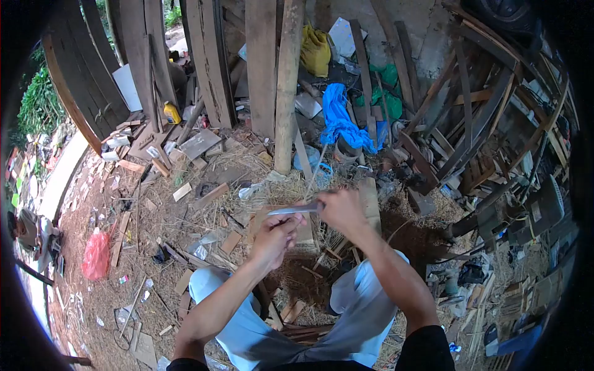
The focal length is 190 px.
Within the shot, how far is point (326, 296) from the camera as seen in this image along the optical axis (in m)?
0.691

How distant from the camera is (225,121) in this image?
1.190m

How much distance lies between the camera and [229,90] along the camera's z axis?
1.064 metres

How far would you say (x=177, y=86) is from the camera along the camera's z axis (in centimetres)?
133.1

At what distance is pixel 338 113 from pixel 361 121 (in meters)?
0.228

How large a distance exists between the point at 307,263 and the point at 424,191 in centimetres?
77.6

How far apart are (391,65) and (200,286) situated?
1.412m

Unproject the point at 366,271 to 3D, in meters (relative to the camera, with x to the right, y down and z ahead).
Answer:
(0.169, 0.218, 0.386)

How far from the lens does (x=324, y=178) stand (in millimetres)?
966

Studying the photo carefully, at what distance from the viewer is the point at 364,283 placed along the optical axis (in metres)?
0.372

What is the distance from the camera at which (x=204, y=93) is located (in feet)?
3.504

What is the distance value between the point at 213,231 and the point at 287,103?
2.278 feet

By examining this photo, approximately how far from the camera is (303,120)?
1.146 meters

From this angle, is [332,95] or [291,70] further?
[332,95]

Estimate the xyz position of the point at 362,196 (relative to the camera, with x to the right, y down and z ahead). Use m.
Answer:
(0.301, 0.081, 0.811)

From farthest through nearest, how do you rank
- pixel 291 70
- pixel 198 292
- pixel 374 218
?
pixel 374 218 → pixel 291 70 → pixel 198 292

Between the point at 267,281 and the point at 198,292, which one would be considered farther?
the point at 267,281

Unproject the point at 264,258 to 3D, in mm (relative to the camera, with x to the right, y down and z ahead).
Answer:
(-50, 131, 289)

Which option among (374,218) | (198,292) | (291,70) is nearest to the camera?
(198,292)

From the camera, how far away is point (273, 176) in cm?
99.7

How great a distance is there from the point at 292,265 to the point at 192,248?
0.511 m

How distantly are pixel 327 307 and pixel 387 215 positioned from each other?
1.781 feet

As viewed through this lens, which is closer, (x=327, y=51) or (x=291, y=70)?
(x=291, y=70)
